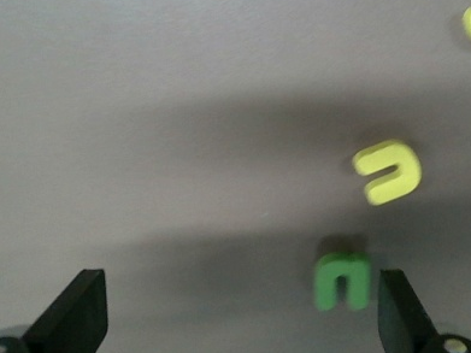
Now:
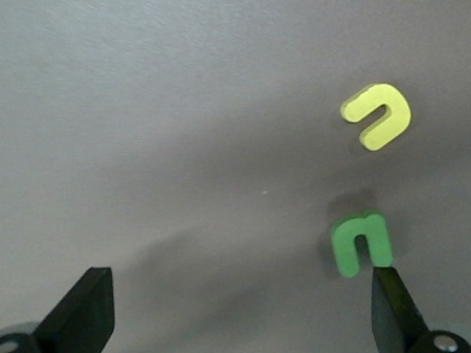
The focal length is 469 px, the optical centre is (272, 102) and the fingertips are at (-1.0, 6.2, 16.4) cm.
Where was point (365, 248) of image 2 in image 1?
[344, 288]
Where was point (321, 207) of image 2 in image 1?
[313, 241]
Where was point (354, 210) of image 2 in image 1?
[343, 251]
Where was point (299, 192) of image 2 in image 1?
[297, 222]
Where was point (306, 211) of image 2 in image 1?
[300, 240]
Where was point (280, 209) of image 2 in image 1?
[276, 232]
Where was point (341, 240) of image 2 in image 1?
[324, 276]
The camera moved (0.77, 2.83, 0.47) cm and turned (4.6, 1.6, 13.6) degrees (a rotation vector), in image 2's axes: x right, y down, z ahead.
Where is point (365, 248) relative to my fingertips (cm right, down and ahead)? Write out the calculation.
Match in image 1: (344, 288)
Lens distortion: small
Corrected for the turn = (344, 288) rotated by (-4.6, -1.6, -13.6) degrees = (380, 310)
Disparity in y = 310 - 248 = 62 px
Pixels from centre = 310 - 102 = 208 px
Depth = (focal length · move down - pixels from centre · move ahead) / disparity = (469 · 2.83 - 208 · 0.47) / 62 = (1327.27 - 97.76) / 62 = 1229.51 / 62 = 19.8 cm
Right of the camera = (x - centre x) · depth / focal length = (365 - 272) · 19.8 / 469 = 3.9 cm
Down from the camera = (y - centre y) · depth / focal length = (248 - 102) · 19.8 / 469 = 6.2 cm
From the fingertips = (right, down, depth) - fingertips = (3.9, 6.2, 19.8) - (-1.0, 6.2, 16.4) = (4.9, 0.0, 3.4) cm
Would closing now pinch that exact spot? no
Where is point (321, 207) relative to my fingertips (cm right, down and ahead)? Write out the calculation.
Match in image 1: (313, 241)
Lens distortion: small
Corrected for the turn = (313, 241) rotated by (-4.6, -1.6, -13.6) degrees = (338, 270)
Disparity in y = 270 - 207 = 63 px
Pixels from centre = 270 - 102 = 168 px
Depth = (focal length · move down - pixels from centre · move ahead) / disparity = (469 · 2.83 - 168 · 0.47) / 63 = (1327.27 - 78.96) / 63 = 1248.31 / 63 = 19.8 cm
Right of the camera = (x - centre x) · depth / focal length = (321 - 272) · 19.8 / 469 = 2.1 cm
Down from the camera = (y - centre y) · depth / focal length = (207 - 102) · 19.8 / 469 = 4.4 cm
From the fingertips = (right, down, depth) - fingertips = (2.1, 4.4, 19.8) - (-1.0, 6.2, 16.4) = (3.1, -1.8, 3.4) cm
Would closing now pinch that exact spot? no
